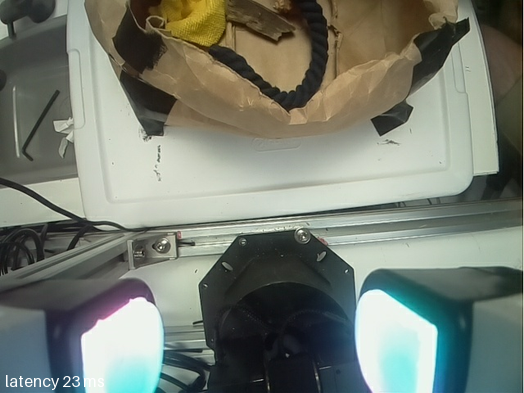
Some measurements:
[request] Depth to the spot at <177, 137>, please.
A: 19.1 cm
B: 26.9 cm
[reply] B: 26.9 cm
